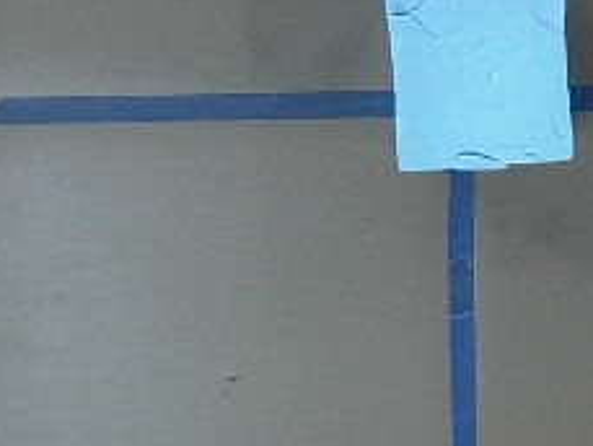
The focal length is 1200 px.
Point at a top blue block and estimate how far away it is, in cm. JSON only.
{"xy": [480, 60], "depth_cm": 39.4}
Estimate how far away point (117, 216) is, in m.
0.469
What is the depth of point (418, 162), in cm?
40.3
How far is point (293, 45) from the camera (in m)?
0.451
